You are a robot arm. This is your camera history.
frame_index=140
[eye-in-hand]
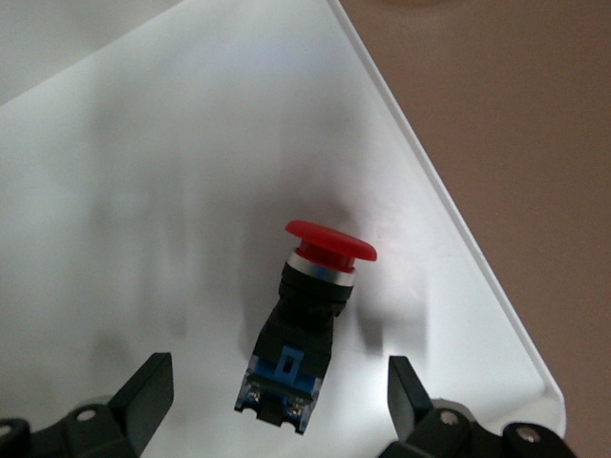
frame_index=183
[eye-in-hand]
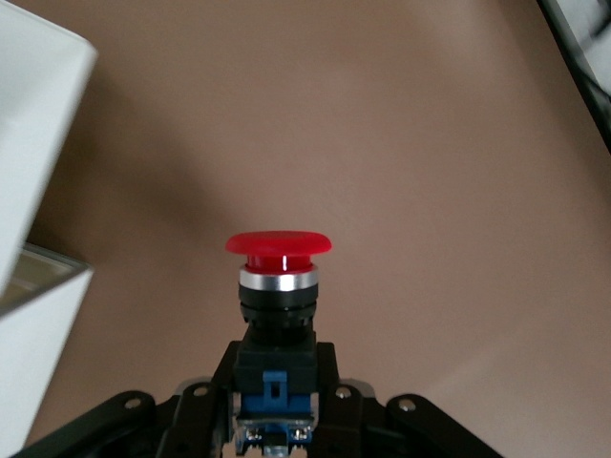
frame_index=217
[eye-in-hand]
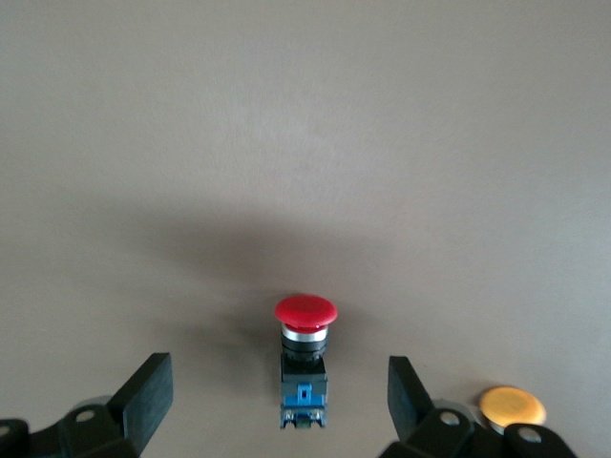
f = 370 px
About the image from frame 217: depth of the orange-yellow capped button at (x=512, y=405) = 26 cm
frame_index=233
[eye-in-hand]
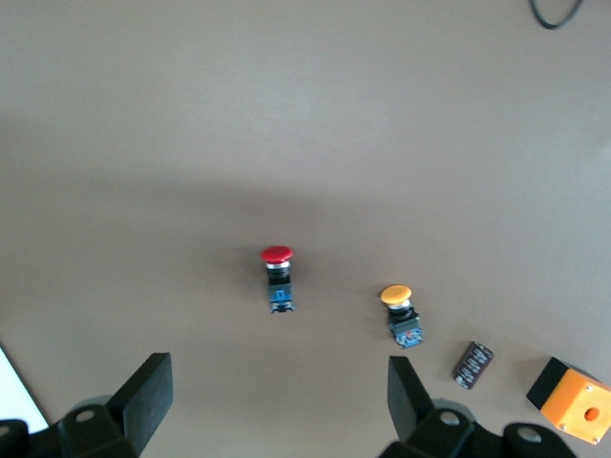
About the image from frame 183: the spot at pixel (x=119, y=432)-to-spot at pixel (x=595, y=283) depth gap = 40 cm
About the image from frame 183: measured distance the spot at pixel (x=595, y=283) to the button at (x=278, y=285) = 55 cm
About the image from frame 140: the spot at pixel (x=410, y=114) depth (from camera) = 31 cm
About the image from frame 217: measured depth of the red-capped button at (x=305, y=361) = 23 cm
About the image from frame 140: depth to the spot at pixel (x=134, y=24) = 17 cm
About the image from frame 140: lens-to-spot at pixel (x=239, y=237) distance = 17 cm
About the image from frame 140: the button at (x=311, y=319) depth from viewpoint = 14 cm
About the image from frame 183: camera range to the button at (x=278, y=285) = 12 cm
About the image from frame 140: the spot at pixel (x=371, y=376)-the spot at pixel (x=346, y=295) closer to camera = The spot at pixel (x=346, y=295)
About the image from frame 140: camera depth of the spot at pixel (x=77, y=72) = 18 cm
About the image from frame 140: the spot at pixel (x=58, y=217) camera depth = 18 cm
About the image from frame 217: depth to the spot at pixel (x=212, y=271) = 24 cm
